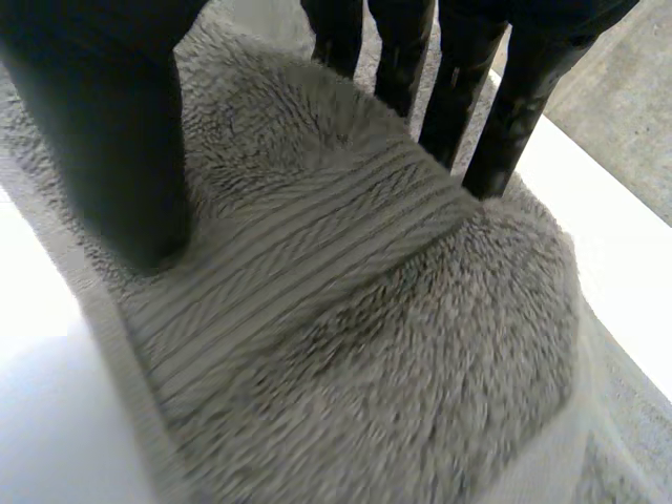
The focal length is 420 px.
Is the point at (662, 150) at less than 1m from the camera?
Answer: yes
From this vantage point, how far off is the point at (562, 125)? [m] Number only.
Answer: 0.591
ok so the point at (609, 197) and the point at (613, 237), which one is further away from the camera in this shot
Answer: point at (609, 197)
